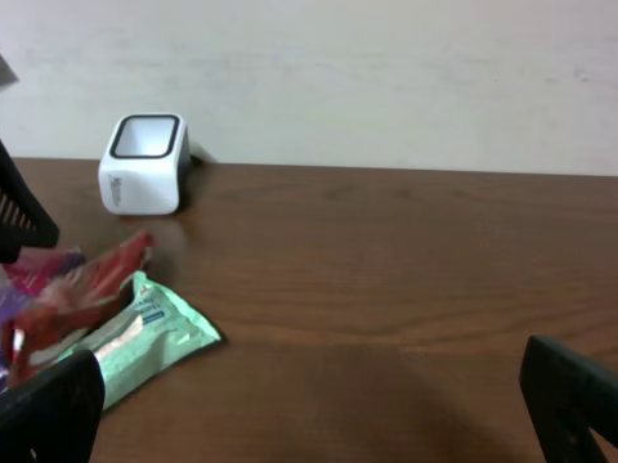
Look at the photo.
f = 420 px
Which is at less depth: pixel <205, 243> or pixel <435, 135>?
Pixel <205, 243> is closer to the camera.
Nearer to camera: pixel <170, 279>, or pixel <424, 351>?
Pixel <424, 351> is nearer.
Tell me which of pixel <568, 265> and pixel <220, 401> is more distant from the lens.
Pixel <568, 265> is further away.
